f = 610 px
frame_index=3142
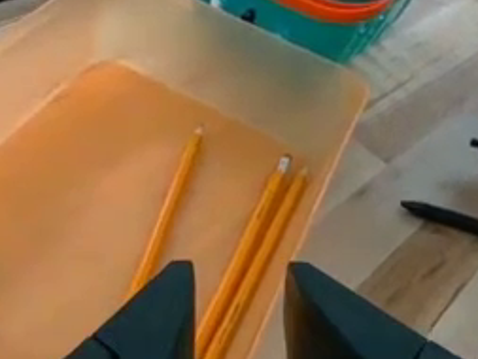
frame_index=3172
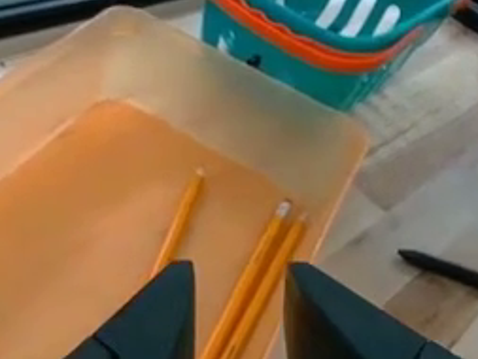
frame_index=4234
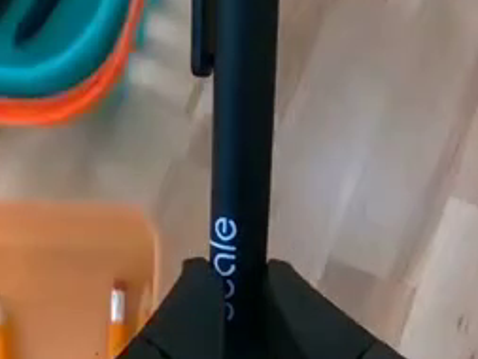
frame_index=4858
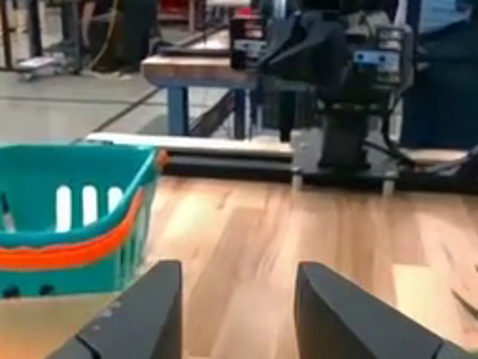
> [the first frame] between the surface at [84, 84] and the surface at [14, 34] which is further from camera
Farther: the surface at [84, 84]
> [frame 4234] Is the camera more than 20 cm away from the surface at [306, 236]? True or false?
True.
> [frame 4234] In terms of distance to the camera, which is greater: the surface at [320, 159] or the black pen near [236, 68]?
Farther: the surface at [320, 159]
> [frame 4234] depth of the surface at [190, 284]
The camera is 9.3 cm from the surface at [190, 284].
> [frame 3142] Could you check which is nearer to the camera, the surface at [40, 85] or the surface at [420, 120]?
The closer one is the surface at [40, 85].
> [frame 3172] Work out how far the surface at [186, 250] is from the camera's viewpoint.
I'd estimate 35.7 cm.
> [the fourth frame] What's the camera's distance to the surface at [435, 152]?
The camera is 82.1 cm from the surface at [435, 152].
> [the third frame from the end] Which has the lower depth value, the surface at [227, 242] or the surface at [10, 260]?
The surface at [10, 260], it seems.
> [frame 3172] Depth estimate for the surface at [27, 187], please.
About 35.0 cm.
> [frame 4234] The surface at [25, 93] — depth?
Its depth is about 22.3 cm.
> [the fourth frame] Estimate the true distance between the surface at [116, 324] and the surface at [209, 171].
Roughly 71.2 cm.
